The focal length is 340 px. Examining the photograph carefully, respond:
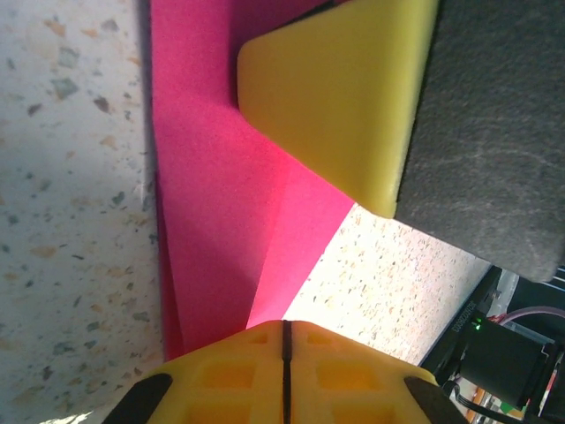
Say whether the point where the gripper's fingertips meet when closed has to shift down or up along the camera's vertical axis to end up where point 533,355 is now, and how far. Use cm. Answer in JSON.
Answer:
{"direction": "down", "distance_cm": 9.1}

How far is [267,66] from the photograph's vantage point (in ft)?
0.205

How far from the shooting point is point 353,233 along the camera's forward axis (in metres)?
0.130

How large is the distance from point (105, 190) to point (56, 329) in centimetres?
2.7

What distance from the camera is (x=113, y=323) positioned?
2.75 inches

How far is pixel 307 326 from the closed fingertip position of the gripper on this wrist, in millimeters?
12

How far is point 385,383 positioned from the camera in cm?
6.1

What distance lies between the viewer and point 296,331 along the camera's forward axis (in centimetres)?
8.1

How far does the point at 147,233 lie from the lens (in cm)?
6.9

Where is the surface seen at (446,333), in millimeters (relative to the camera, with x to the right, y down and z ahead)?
(151, 112, 314)

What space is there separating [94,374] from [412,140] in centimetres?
7.6

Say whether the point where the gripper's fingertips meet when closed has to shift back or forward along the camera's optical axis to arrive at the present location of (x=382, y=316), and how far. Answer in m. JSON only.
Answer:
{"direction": "forward", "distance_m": 0.089}

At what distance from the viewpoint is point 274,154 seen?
0.282ft

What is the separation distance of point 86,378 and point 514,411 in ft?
1.161

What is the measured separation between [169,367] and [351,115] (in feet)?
0.187

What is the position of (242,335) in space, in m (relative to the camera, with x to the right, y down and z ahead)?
(-0.009, 0.029, 0.080)

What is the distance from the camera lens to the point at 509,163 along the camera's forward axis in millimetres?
51

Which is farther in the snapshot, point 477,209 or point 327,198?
point 327,198

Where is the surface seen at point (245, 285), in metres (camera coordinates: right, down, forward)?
(-0.010, 0.020, 0.093)

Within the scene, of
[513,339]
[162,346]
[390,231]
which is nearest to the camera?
[162,346]

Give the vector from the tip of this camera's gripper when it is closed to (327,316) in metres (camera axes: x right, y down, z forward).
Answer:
(0.017, 0.008, 0.044)

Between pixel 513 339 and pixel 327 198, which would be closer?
pixel 327 198

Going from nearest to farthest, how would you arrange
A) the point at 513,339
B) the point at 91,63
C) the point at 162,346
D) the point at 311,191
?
the point at 91,63 → the point at 162,346 → the point at 311,191 → the point at 513,339

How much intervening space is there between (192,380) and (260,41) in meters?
0.063

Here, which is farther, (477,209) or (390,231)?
(390,231)

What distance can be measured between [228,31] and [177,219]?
0.039m

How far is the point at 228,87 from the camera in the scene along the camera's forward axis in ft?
0.231
